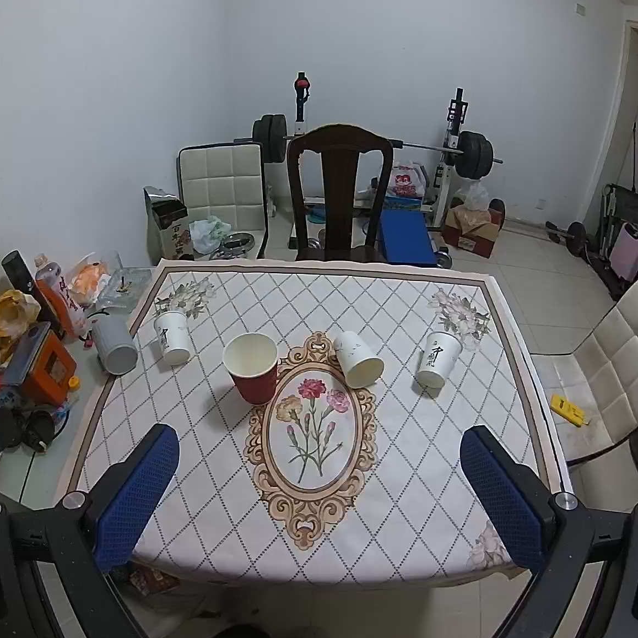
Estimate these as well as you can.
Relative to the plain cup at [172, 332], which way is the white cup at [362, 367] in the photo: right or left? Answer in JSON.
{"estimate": "right"}
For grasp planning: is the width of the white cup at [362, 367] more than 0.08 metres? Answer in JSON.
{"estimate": false}
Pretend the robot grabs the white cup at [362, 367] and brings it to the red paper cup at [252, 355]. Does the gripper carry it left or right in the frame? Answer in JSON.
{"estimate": "left"}
